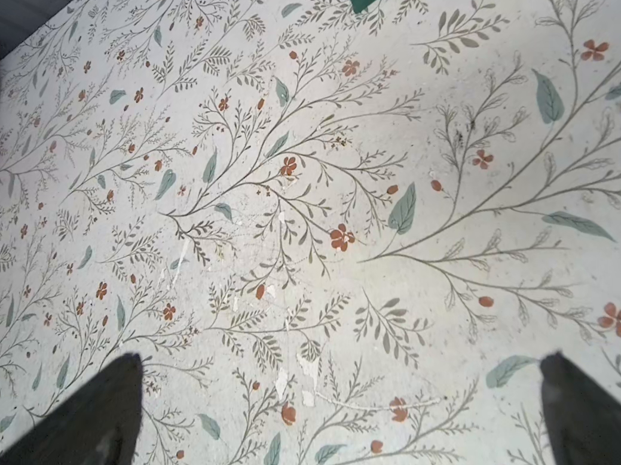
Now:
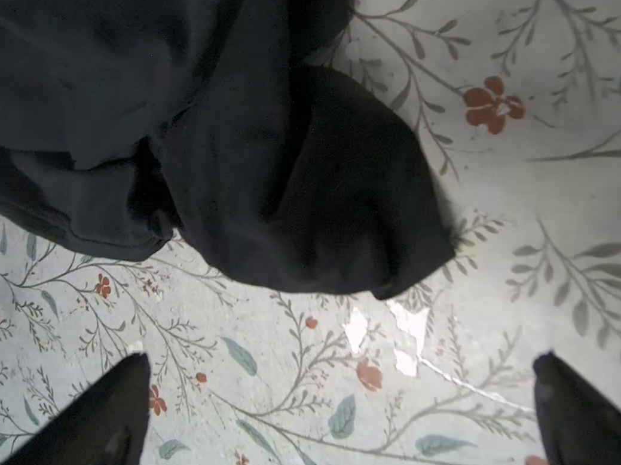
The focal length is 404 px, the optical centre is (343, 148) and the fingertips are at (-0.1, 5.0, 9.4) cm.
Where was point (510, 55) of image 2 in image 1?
[347, 213]
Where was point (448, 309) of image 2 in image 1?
[328, 354]
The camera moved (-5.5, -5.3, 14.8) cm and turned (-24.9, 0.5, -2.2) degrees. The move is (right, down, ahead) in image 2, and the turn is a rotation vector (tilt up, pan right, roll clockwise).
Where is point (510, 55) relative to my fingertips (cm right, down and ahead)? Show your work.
In image 1: (347, 213)
Lens distortion: small
With the camera's turn undone = (347, 213) rotated by (24.9, -0.5, 2.2) degrees = (344, 34)
Parallax in x = 344 - 510 = -166 px
Pixels from centre = 344 - 343 = 1 px
Depth = (focal length · move right - pixels from centre · move ahead) / parallax = (404 · (-5.5) - 1 · 14.8) / (-166) = (-2222 - 14.8) / (-166) = -2236.8 / (-166) = 13.5 cm
Right of the camera ≈ 5.6 cm
Down from the camera ≈ -2.9 cm
Offset = (right, down, depth) - fingertips = (5.6, -2.9, 13.5) - (-0.1, 5.0, 9.4) = (5.7, -7.9, 4.1) cm
Between the fingers? no
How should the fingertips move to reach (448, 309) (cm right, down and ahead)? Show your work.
In image 1: (328, 354)
Lens distortion: small
With the camera's turn undone = (328, 354) rotated by (24.9, -0.5, 2.2) degrees = (322, 162)
Parallax in y = 162 - 309 = -147 px
Pixels from centre = 162 - 148 = 14 px
Depth = (focal length · move down - pixels from centre · move ahead) / parallax = (404 · (-5.3) - 14 · 14.8) / (-147) = (-2141.2 - 207.2) / (-147) = -2348.4 / (-147) = 16.0 cm
Right of the camera ≈ 4.2 cm
Down from the camera ≈ 6.0 cm
Offset = (right, down, depth) - fingertips = (4.2, 6.0, 16.0) - (-0.1, 5.0, 9.4) = (4.3, 1.0, 6.6) cm
Between the fingers? no
